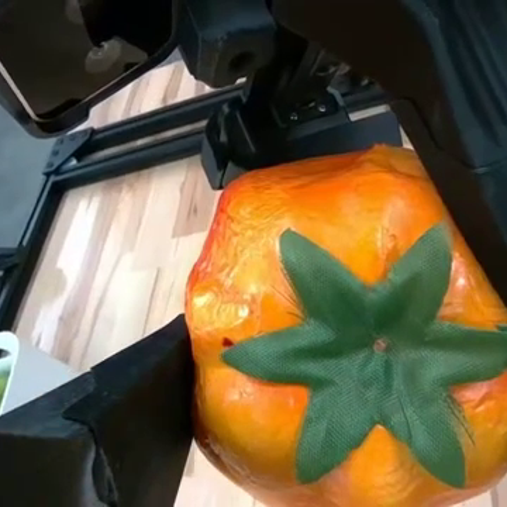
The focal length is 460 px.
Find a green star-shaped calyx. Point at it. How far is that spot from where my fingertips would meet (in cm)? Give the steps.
Where the fingertips would meet: pixel (353, 338), depth ~ 11.0 cm
Green star-shaped calyx: pixel (380, 358), depth ~ 7.3 cm
Ahead = object depth - fingertip depth = 7.3 - 11.0 = -3.7 cm
Right of the fingertips ~ 0.1 cm
Down from the fingertips ~ -0.3 cm
Distance = sqrt(ahead**2 + right**2 + down**2) = sqrt((-3.7)**2 + 0.1**2 + (-0.3)**2) = 3.7 cm
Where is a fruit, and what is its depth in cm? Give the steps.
Location: (345, 406)
Edges: (189, 326), (497, 326)
Size in the image = 497 - 189 = 308 px
Physical size ~ 5.2 cm
Depth = focal length * physical size / size in the image = 460 * 5.2 / 308 = 7.8 cm
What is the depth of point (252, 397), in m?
0.073
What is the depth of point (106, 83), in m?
0.111
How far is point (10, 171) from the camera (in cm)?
242.8
